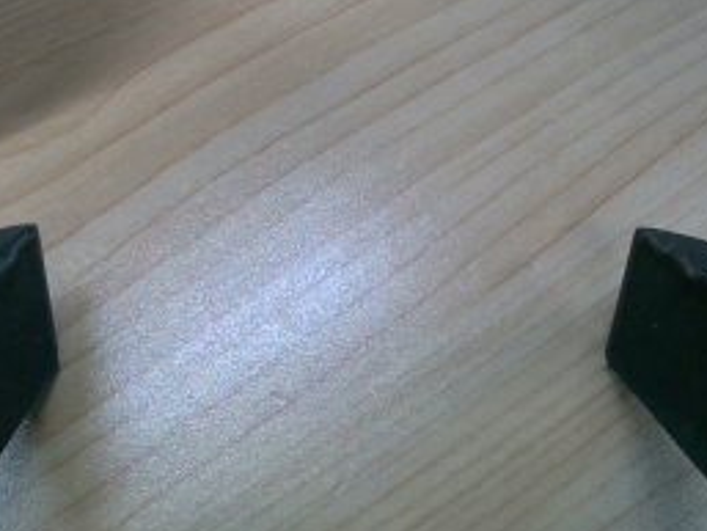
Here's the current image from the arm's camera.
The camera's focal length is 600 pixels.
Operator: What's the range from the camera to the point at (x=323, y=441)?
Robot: 93 millimeters.
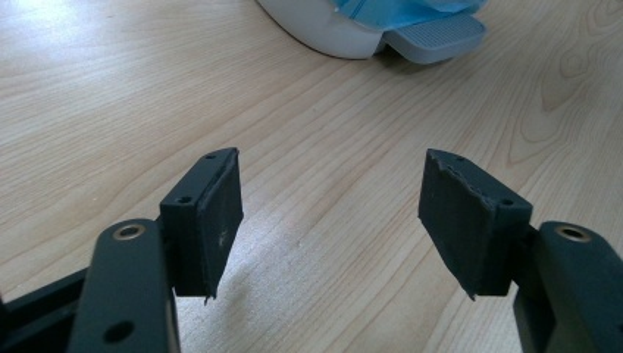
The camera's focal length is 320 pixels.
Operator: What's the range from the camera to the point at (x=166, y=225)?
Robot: 75 millimeters.
